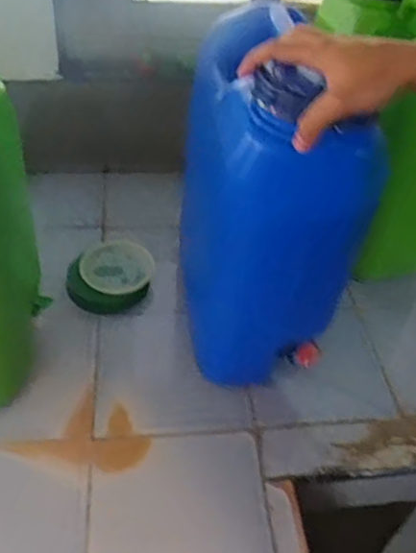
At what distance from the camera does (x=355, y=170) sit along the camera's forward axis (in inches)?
21.63

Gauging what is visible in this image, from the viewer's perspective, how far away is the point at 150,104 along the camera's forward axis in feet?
3.444

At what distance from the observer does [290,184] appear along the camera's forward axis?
56.2 centimetres

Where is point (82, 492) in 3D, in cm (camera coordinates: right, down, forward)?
(-14.0, 24.0, 67.4)

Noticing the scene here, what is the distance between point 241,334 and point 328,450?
17.7 centimetres

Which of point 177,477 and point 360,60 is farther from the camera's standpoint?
point 177,477

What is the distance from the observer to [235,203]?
60.1 cm

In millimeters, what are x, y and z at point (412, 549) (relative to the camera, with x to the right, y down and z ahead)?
(335, 444, 985)

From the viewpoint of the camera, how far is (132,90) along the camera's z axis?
3.380 feet

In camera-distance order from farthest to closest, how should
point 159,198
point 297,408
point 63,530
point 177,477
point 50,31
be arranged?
point 159,198
point 50,31
point 297,408
point 177,477
point 63,530

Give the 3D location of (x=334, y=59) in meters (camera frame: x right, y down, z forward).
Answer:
(0.107, -0.183, 0.471)

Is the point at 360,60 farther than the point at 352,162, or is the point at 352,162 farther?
the point at 352,162

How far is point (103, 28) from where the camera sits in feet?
3.136

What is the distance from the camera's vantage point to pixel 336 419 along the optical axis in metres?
0.772

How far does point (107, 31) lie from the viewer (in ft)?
3.151

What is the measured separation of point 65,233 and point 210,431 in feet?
1.362

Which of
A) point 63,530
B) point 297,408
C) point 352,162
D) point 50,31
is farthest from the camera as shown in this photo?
point 50,31

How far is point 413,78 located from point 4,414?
2.003 feet

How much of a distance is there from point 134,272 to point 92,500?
0.351 meters

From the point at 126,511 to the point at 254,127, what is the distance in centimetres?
44.2

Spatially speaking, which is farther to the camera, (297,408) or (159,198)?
(159,198)

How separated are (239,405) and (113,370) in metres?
0.174

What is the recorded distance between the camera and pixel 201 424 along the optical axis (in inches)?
29.36
